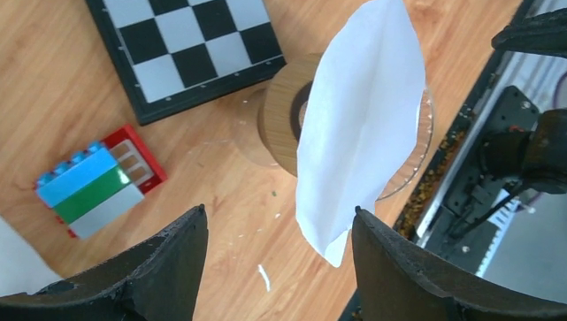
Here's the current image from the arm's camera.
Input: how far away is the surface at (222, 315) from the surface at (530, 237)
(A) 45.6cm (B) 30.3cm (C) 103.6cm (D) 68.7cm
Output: (A) 45.6cm
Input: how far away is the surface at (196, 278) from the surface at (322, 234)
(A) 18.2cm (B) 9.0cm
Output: (B) 9.0cm
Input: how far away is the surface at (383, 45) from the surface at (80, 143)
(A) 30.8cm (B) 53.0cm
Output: (A) 30.8cm
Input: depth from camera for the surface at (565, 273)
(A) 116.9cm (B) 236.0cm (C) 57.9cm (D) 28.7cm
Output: (C) 57.9cm
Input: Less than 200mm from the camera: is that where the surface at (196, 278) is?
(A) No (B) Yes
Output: (B) Yes
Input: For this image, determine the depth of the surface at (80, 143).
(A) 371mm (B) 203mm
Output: (A) 371mm
